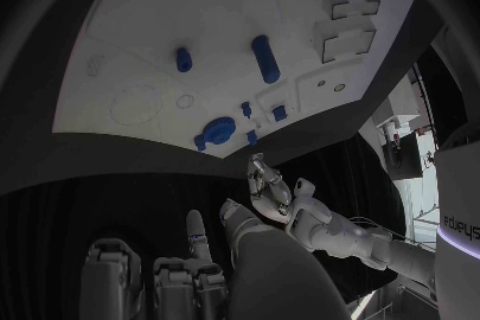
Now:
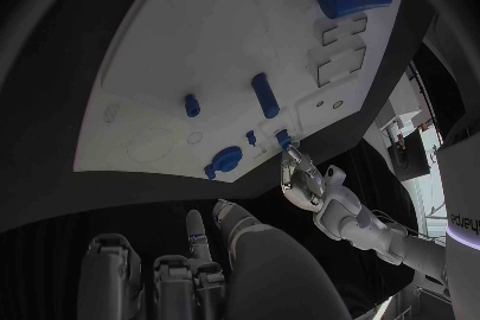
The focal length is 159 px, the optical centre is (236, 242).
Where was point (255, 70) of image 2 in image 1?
[256, 31]
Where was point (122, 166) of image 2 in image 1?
[105, 128]
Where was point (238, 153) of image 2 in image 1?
[231, 125]
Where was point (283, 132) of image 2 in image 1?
[281, 108]
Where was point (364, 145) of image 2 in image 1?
[359, 139]
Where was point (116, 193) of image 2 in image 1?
[99, 160]
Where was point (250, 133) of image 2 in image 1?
[246, 104]
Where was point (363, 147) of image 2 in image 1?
[357, 141]
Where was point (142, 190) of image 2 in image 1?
[127, 157]
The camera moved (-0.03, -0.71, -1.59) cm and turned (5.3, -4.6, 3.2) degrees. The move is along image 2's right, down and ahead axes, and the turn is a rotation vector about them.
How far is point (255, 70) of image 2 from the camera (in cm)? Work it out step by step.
Same point in image 1: (256, 31)
Lens distortion: too large to triangulate
Depth by eye ≈ 11.8 cm
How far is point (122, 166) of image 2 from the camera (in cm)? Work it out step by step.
Same point in image 1: (105, 128)
Lens distortion: too large to triangulate
Depth by eye ≈ 17.7 cm
